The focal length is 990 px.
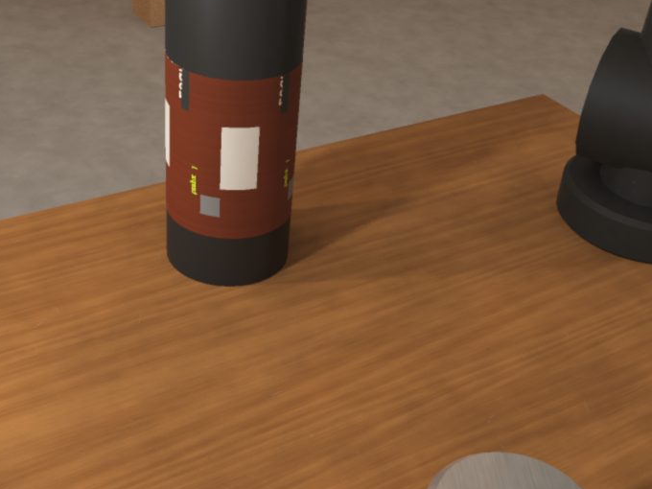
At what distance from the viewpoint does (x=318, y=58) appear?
2.644 meters

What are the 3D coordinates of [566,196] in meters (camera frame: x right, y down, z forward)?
(0.190, -0.038, 0.787)

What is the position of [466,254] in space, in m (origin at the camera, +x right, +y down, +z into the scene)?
(0.106, 0.008, 0.747)

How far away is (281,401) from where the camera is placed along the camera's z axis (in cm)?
59.8

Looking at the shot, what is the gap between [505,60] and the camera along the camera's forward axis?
8.999 ft

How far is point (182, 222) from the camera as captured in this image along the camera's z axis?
0.672 meters

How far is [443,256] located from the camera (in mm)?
743

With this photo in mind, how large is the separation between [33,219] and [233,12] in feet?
0.838

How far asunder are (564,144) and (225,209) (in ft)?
1.284

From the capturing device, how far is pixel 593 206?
0.758 m

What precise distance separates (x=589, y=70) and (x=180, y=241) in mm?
2265

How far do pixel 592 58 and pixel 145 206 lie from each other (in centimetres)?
228.2

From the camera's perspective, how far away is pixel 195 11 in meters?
0.584

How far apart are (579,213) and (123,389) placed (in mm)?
380

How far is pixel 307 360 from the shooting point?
2.071 feet

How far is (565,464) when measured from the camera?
574 mm

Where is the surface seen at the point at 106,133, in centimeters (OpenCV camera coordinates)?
(-48.5, -24.5, 220.5)
